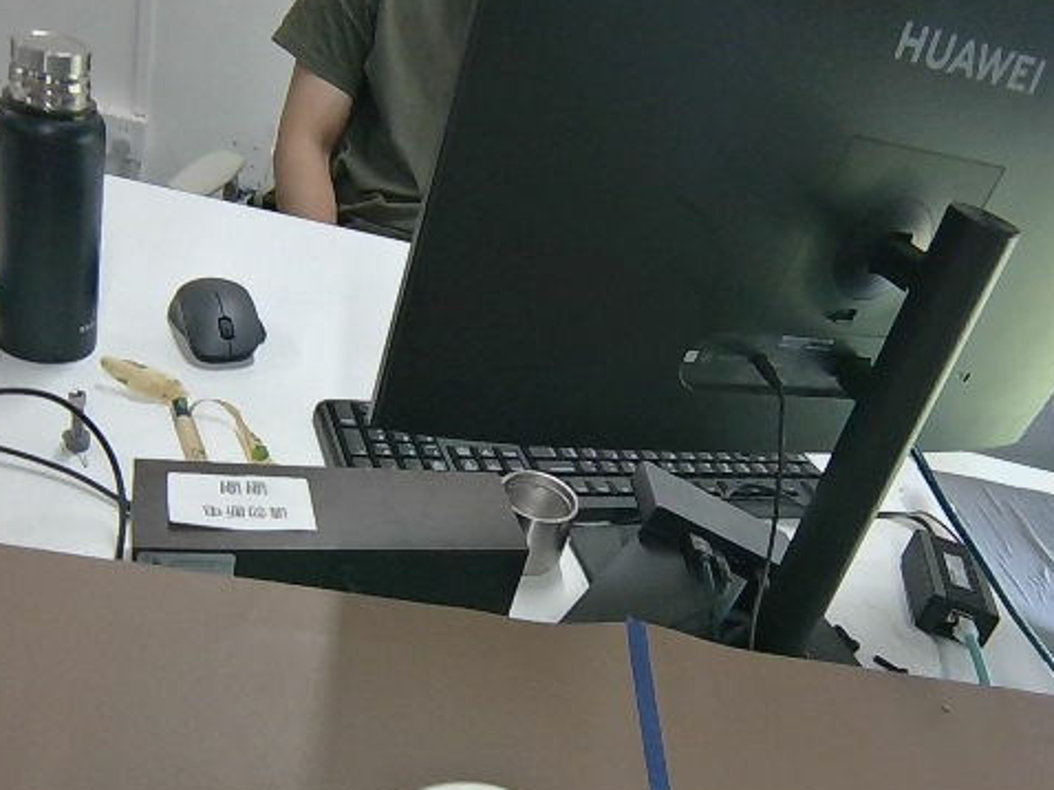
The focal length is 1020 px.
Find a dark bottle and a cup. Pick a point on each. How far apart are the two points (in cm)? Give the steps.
Dark bottle: pixel (49, 129), depth ≈ 67.4 cm
Cup: pixel (543, 504), depth ≈ 72.7 cm
Offset across the image ≈ 41.1 cm
Depth offset = 72.7 − 67.4 = 5.3 cm
Straight-line distance = √(offset across the image² + depth offset²) = √(41.1² + 5.3²) = 41.4 cm
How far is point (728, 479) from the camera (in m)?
0.86
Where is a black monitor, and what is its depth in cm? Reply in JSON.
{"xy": [706, 109], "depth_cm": 49.9}
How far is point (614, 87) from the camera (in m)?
0.48
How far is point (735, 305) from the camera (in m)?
0.58
